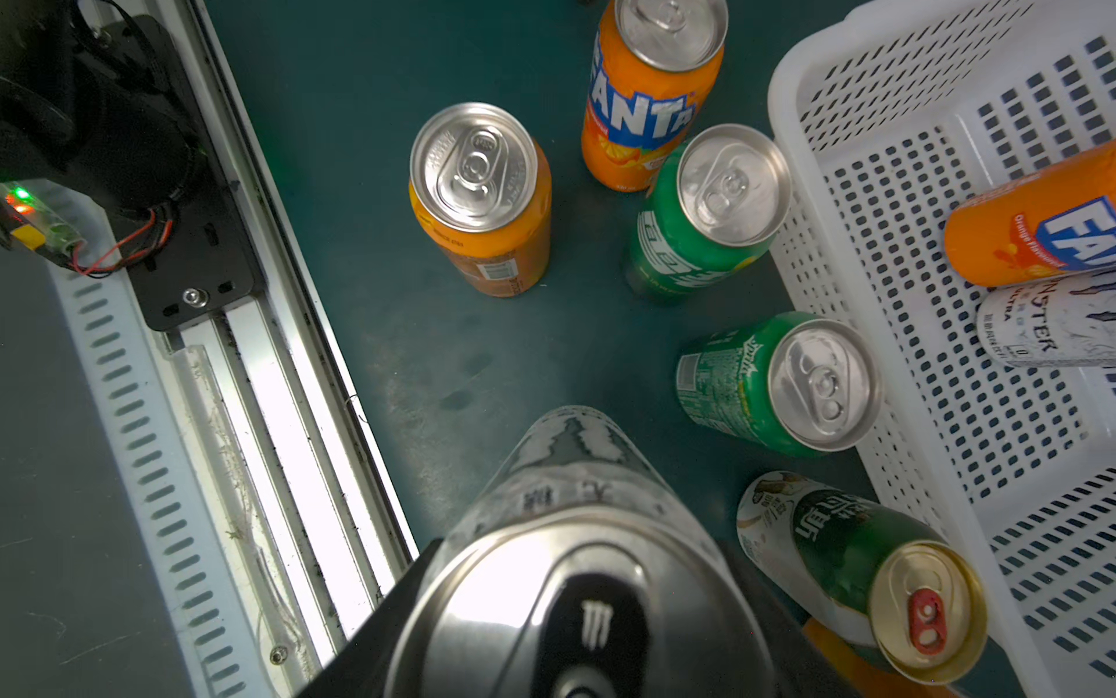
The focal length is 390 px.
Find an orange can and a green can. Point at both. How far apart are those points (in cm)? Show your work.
Orange can: at (660, 39), depth ~ 18.6 cm
Green can: at (711, 216), depth ~ 18.2 cm
Offset in the image plane ~ 8.3 cm
Depth offset = 18.6 - 18.2 = 0.4 cm
Straight-line distance = sqrt(offset in the image plane**2 + depth offset**2) = sqrt(8.3**2 + 0.4**2) = 8.3 cm
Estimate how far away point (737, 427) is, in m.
0.204
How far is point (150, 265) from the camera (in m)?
0.257
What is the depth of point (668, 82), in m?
0.190
